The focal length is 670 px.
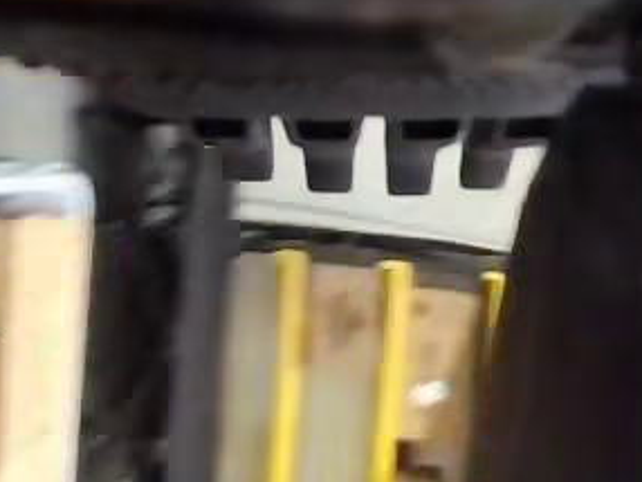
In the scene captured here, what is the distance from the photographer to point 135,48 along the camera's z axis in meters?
0.06

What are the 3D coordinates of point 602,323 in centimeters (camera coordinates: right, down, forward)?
(2.1, 0.6, 4.9)

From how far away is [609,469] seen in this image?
50 mm

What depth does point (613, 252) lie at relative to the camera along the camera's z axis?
0.160 feet

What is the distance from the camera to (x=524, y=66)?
0.06 meters

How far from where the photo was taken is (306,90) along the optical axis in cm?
8.0

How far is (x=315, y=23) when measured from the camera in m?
0.06

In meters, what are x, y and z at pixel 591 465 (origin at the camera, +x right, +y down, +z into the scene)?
(0.021, 0.017, 0.051)

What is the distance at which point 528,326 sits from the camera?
55 millimetres

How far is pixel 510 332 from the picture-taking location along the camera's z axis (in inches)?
2.23

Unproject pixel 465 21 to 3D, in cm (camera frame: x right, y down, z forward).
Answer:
(1.3, -1.9, 5.7)

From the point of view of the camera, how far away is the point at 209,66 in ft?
0.23
